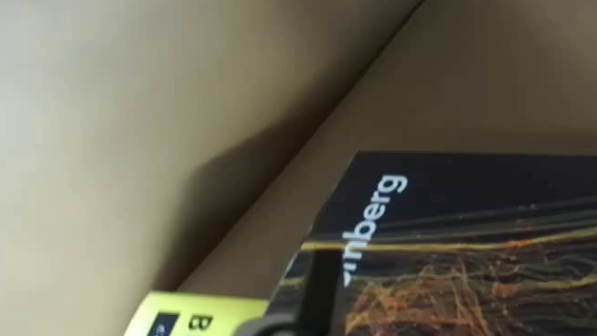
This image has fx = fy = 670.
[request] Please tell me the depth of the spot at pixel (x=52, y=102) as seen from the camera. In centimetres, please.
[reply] About 30.3 cm.
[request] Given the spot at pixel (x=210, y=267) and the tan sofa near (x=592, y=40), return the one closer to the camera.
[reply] The tan sofa near (x=592, y=40) is closest.
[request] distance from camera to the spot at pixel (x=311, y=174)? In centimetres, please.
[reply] Approximately 35.0 cm.
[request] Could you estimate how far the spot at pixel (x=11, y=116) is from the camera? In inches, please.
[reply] Close to 11.7 in.
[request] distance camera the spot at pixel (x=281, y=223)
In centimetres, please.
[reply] Depth: 34.2 cm.
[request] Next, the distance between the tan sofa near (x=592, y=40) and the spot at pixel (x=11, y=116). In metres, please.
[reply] Just about 0.251 m.
